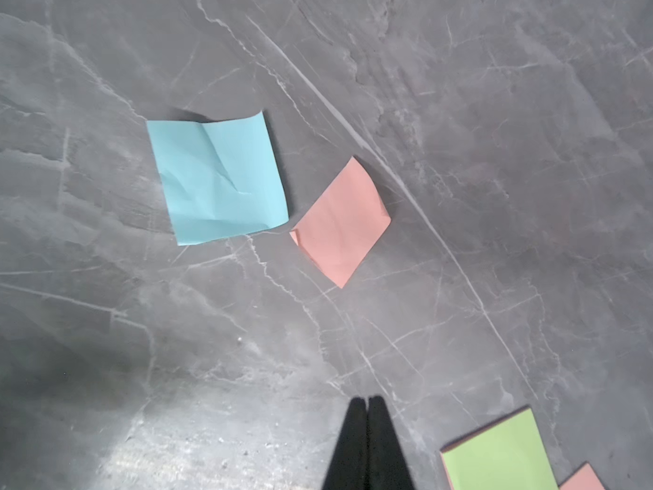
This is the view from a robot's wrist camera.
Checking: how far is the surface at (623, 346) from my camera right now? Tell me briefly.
In this image, the depth of the surface at (623, 346) is roughly 24.5cm.
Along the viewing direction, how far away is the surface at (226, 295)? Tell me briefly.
Seen from the camera, the surface at (226, 295) lies at a depth of 22.5cm.
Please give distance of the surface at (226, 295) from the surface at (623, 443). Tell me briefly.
distance from the surface at (226, 295) to the surface at (623, 443) is roughly 33.0cm
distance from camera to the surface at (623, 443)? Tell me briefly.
In this image, the depth of the surface at (623, 443) is roughly 23.9cm.
